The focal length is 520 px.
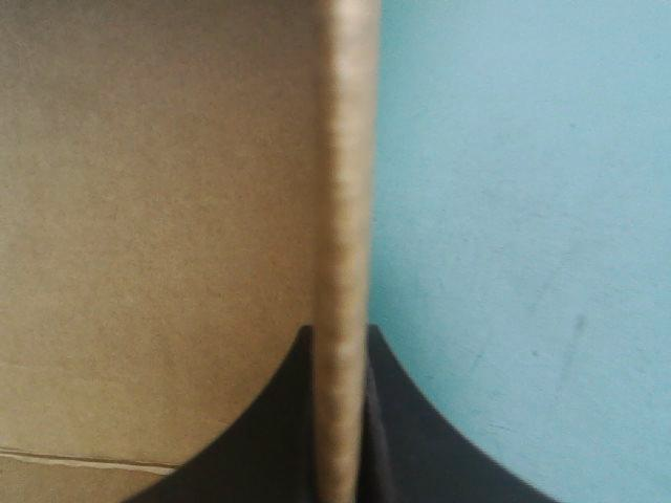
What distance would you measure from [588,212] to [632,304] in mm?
70

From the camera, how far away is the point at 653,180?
37.8 centimetres

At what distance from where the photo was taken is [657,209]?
14.69 inches

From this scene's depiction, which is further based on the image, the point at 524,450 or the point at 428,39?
the point at 428,39

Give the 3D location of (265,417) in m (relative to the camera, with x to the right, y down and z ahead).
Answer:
(-0.011, 0.030, 0.081)

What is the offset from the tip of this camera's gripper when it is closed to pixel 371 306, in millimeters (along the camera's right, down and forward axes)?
(26, 26, 258)

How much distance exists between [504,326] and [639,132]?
0.581 feet

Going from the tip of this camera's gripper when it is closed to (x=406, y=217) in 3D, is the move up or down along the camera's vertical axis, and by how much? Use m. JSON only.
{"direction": "up", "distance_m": 0.040}

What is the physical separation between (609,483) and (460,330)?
0.130m

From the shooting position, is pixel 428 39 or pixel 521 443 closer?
pixel 521 443

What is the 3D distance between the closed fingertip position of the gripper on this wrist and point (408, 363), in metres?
0.258

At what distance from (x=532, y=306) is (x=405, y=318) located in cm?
8.9

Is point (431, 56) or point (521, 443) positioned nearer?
point (521, 443)

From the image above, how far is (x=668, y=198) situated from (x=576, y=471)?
200 millimetres

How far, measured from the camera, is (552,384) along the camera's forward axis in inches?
13.89

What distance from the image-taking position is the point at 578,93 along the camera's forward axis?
401 millimetres

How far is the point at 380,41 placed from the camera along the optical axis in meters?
0.429

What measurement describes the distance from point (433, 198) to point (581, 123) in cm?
12.5

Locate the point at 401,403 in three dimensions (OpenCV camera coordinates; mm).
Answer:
(11, 29, 85)

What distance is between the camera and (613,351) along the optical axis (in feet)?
1.159

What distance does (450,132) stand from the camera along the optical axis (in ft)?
1.328

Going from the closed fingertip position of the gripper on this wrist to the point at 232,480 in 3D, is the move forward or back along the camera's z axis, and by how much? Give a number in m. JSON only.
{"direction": "back", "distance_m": 0.059}

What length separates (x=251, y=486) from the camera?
0.062 m

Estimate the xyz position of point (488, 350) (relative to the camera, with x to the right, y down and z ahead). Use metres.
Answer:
(0.107, 0.086, 0.363)

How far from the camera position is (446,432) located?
0.077m
